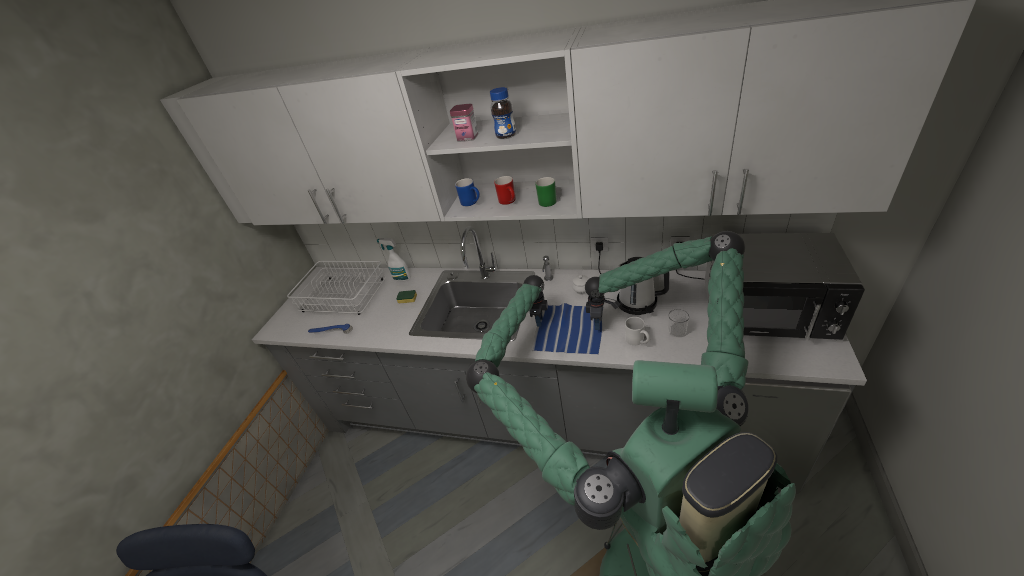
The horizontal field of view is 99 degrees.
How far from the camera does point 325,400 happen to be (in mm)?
2639

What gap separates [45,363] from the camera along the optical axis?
4.927ft

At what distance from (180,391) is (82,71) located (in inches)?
50.62

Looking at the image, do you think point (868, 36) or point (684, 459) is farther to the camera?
point (868, 36)

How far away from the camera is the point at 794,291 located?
160.1cm

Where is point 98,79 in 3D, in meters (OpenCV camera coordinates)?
(-1.523, -0.768, 1.631)

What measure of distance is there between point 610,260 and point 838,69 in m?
1.176

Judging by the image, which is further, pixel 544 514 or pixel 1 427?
pixel 544 514

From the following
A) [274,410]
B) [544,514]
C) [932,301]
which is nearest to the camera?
[932,301]

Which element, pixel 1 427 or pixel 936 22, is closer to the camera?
pixel 936 22

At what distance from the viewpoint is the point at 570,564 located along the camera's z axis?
2081mm

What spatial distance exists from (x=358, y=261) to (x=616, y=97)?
1.673 metres

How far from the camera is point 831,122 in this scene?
1.324 meters

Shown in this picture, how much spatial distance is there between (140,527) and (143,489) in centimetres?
15.1

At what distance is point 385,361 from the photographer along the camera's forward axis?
2.229 meters

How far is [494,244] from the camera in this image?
2329 mm

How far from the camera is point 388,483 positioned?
254.7cm

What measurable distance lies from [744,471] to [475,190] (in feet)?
4.482

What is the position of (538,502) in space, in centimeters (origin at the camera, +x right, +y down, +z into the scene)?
(13.9, 112.7, 232.6)

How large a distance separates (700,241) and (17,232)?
89.14 inches

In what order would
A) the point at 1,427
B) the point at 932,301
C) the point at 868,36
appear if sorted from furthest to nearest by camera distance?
the point at 932,301 → the point at 1,427 → the point at 868,36

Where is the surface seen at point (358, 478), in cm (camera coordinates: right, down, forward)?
(-90.3, 112.0, 260.3)

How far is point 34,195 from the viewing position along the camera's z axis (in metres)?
1.465
